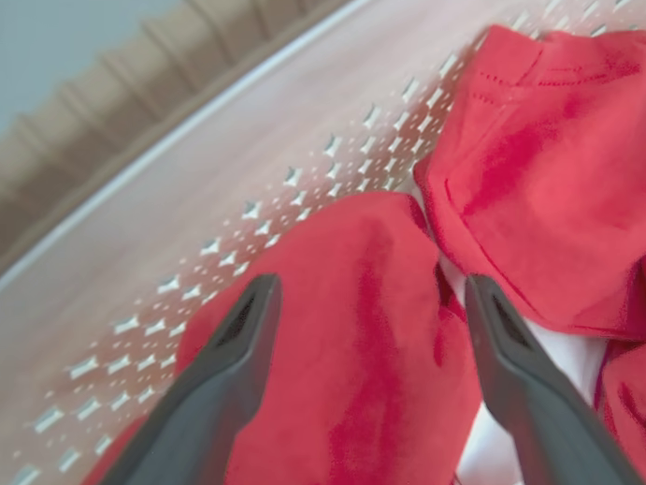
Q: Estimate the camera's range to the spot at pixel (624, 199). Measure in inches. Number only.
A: 4.6
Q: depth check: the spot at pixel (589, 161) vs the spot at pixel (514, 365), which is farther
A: spot at pixel (589, 161)
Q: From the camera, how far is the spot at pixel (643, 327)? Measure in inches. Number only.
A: 5.1
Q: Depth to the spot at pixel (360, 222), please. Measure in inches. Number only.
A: 4.8
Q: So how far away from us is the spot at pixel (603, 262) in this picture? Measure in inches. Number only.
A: 4.4
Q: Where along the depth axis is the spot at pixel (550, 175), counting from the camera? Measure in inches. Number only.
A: 4.5
